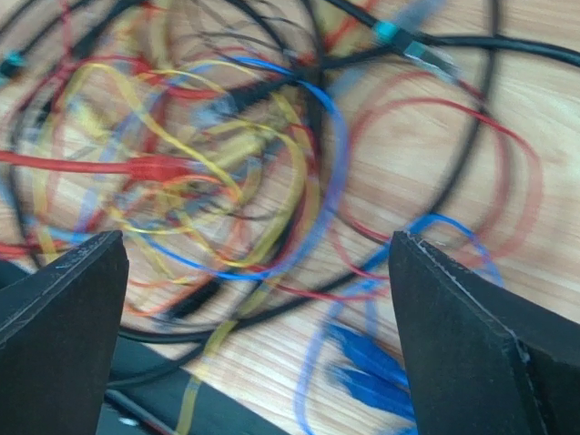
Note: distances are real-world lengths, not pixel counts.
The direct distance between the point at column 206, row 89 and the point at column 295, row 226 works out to 99 mm.
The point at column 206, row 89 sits 338 mm from the camera.
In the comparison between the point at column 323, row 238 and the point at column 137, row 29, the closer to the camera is the point at column 323, row 238.
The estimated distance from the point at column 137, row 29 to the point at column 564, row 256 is 274 mm.
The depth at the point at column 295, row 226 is 306 mm.
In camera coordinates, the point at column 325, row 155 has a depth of 310 mm.
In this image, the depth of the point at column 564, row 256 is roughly 264 mm.
